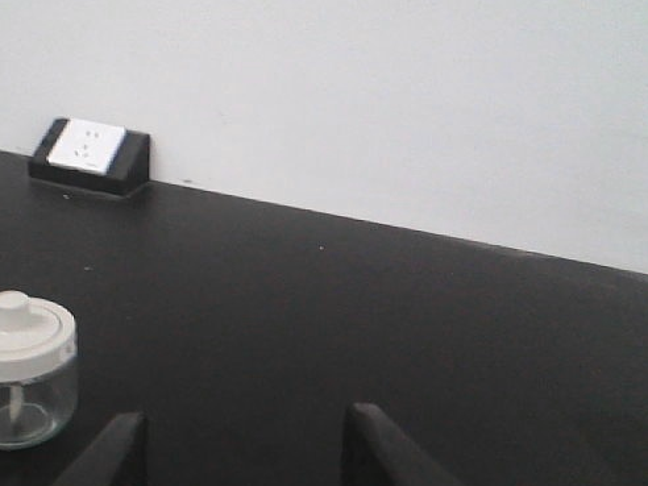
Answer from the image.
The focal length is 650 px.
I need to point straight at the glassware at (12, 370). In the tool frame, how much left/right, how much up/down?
0.142 m to the left, 0.121 m down
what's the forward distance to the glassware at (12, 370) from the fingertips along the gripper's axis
0.264 m
